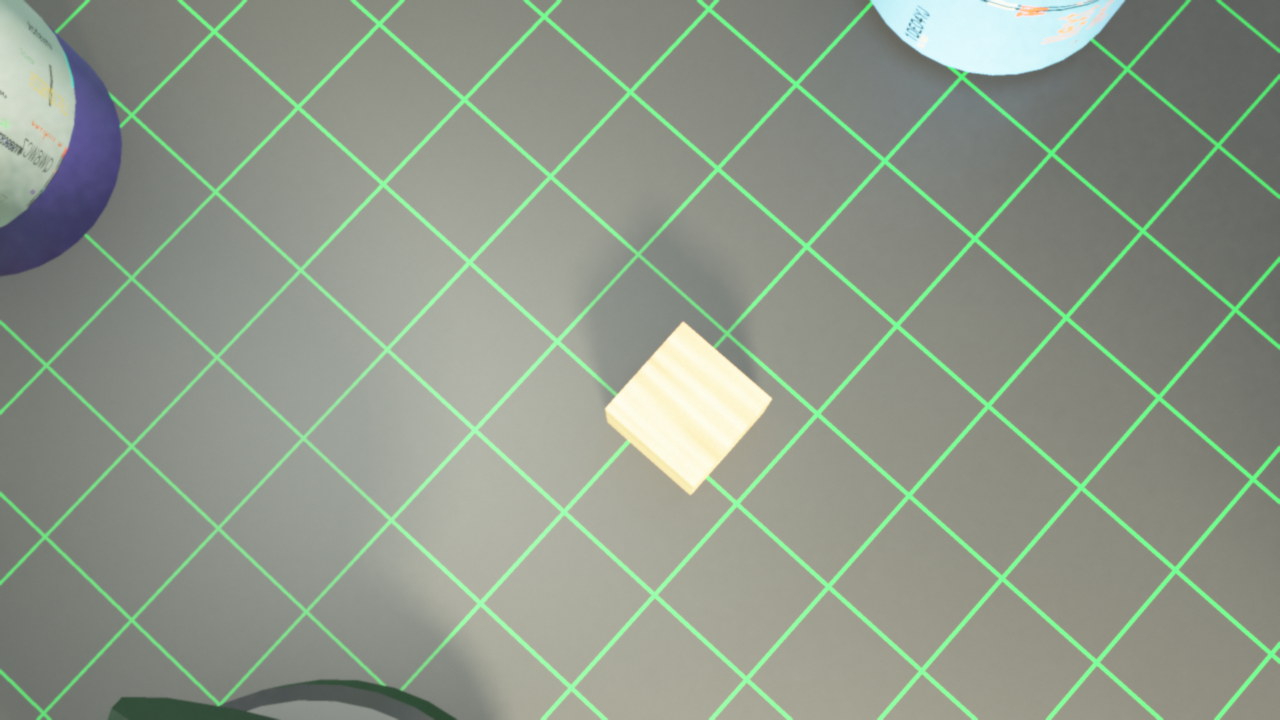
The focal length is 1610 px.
**What's the depth to the cube at (x=686, y=408) (cm)?**
43.3

**What's the z-distance of pixel (x=163, y=19) from the camera (cm)?**
48.3

**What's the range from the camera to pixel (x=707, y=380) (cm)?**
43.4

**what depth is pixel (x=49, y=178) at
Report lengths in cm.**
43.3

**How far back from the lens is pixel (x=986, y=367) (cm)?**
46.7

**Distance from the cube at (x=686, y=408) to pixel (x=91, y=160) (cm)?**
18.2

